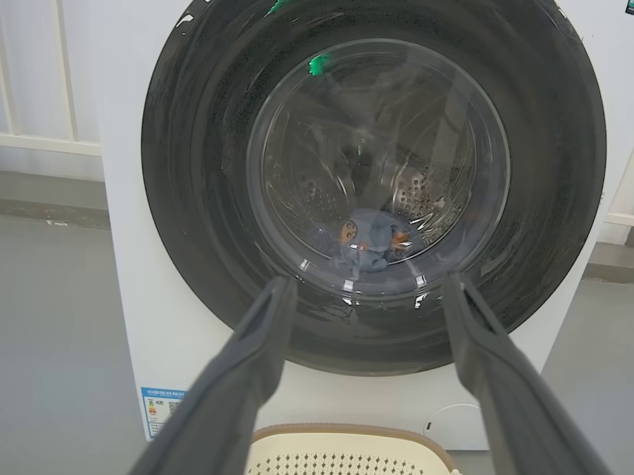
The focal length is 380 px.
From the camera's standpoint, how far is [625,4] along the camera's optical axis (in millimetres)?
310

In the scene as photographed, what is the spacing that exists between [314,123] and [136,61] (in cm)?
17.7

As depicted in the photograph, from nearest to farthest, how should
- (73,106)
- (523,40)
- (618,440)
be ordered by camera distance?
1. (523,40)
2. (618,440)
3. (73,106)

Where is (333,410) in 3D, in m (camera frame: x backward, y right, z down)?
(-0.554, 0.025, 0.248)

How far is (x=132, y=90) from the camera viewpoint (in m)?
0.387

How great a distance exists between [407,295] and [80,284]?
807 millimetres

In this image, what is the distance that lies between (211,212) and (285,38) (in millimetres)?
192

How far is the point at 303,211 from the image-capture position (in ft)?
1.554

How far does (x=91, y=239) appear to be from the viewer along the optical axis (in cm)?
113.1

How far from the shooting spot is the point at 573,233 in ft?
1.223

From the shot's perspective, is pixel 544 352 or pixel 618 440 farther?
pixel 618 440

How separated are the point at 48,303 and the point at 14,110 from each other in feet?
1.872

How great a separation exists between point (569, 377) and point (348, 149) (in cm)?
71.1

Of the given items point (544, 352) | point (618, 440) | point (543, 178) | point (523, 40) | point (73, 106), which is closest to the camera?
point (523, 40)

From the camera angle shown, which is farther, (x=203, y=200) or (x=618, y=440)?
(x=618, y=440)

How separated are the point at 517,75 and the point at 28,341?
932 millimetres

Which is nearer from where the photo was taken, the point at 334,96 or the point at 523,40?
the point at 523,40

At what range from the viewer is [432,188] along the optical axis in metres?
0.447

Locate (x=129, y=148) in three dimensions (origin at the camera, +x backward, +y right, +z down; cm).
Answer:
(-41.3, -19.0, -9.2)

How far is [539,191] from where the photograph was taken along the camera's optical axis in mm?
365

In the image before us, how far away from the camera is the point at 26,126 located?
110.7 centimetres

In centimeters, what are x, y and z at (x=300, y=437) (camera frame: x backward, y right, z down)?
(-50.2, -2.0, 25.6)

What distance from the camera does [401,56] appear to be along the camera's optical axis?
34.6cm
